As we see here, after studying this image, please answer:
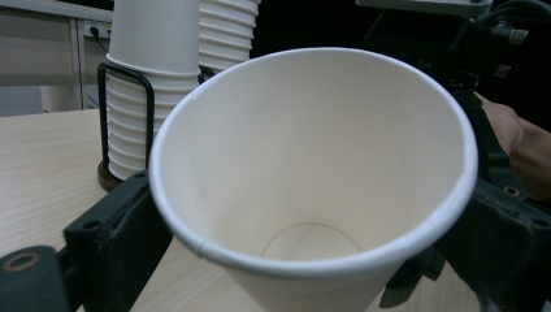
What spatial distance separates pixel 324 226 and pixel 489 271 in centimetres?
6.9

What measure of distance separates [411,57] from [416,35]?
11 mm

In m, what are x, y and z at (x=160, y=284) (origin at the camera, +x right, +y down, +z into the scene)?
(-0.087, 0.096, 0.211)

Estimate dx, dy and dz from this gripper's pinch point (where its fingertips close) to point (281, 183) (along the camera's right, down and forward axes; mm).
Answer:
(-7, 4, 3)

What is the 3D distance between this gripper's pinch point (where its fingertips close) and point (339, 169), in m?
0.016

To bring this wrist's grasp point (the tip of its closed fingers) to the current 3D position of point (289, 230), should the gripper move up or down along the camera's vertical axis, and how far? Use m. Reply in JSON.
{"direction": "down", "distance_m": 0.026}

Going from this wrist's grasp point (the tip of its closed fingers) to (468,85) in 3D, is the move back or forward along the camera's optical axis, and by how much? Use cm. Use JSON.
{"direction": "forward", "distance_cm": 4.3}

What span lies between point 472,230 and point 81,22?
179.9cm

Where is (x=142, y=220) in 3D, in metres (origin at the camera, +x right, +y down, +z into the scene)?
(-0.036, 0.017, 0.077)

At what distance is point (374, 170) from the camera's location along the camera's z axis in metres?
0.095

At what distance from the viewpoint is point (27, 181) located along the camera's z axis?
0.282 metres

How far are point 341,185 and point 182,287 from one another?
6.52 inches

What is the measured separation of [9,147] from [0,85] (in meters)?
1.303

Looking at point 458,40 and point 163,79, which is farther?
point 163,79

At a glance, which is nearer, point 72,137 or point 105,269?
point 105,269

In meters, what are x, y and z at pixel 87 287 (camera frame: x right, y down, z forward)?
(-0.044, 0.031, 0.065)

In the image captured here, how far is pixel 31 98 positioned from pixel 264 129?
1.976m

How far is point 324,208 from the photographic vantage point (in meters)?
0.123

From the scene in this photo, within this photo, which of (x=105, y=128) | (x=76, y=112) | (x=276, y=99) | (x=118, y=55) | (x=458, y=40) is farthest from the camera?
(x=76, y=112)

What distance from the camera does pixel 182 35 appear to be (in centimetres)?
25.4

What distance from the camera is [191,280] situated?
220 mm

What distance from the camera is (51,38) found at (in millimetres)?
1310

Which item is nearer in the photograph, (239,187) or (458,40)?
(239,187)

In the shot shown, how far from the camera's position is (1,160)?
0.994 feet

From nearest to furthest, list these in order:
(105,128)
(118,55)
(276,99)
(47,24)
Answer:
(276,99), (118,55), (105,128), (47,24)

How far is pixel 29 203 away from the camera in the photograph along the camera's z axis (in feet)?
0.841

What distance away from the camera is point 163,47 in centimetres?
24.7
